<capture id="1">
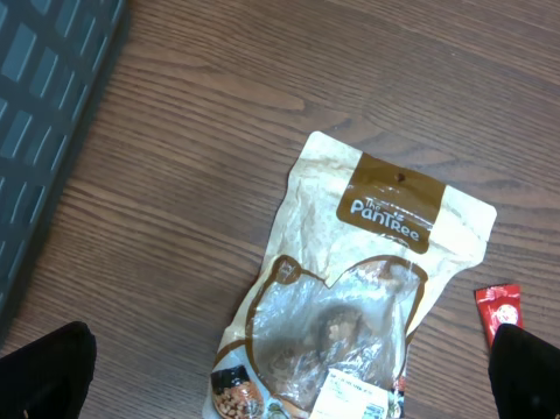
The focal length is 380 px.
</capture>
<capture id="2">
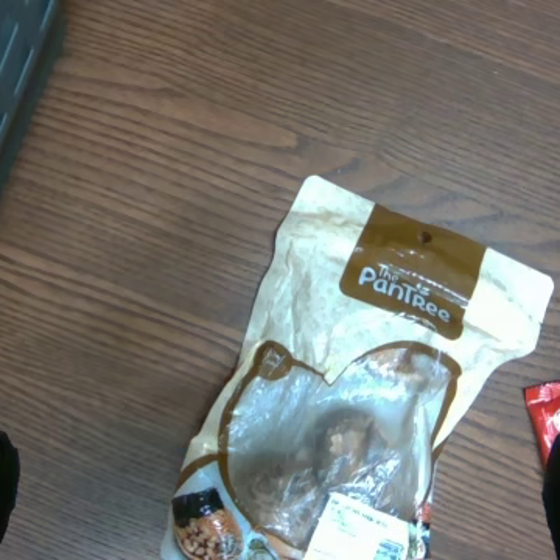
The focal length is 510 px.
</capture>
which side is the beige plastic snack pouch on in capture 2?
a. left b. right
b.

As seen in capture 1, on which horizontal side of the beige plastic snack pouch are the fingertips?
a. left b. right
a.

